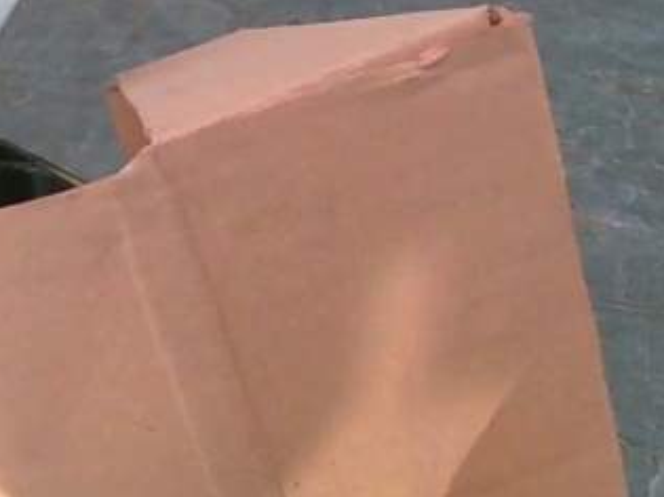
I'd like the distance from the camera to point (133, 300). (in centimetres) 8.7 cm
Estimate the distance from the camera to point (3, 481). (in centimetres) 9.6 cm
How far is point (20, 211) from me, looking through this camera? (in centimetres) 8.4 cm
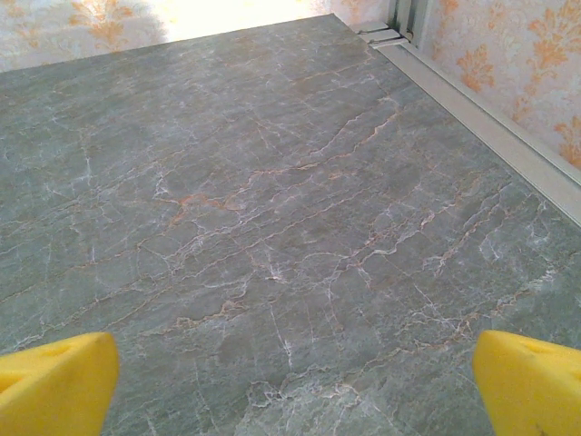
I'd like the distance from the camera to point (290, 178). (in centimetres) 23.6 cm
Estimate the distance from the camera to point (401, 421). (in centimetres) 13.9 cm
How far is point (343, 14) from me, looking through this camera? (in centimetres) 43.8 cm
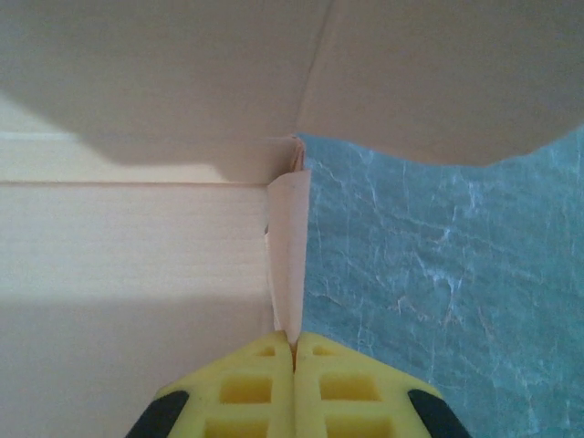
I'd like the distance from the camera to point (388, 164). (in centimetres) 22.5 cm
Estimate the distance from the camera to point (396, 215). (in centimetres) 21.5 cm
How far is point (78, 188) from me, looking through this camera? (in centimetres) 15.6 cm
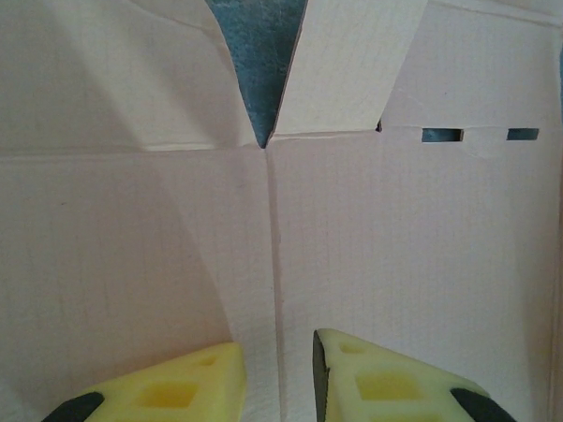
I'd like the distance from the camera to point (479, 232). (in centimetres) 13.9 cm
Estimate the distance from the camera to point (27, 117). (in centimetres) 6.7 cm
How far is point (362, 164) from me, looking through this camera? (in centimetres) 10.8 cm
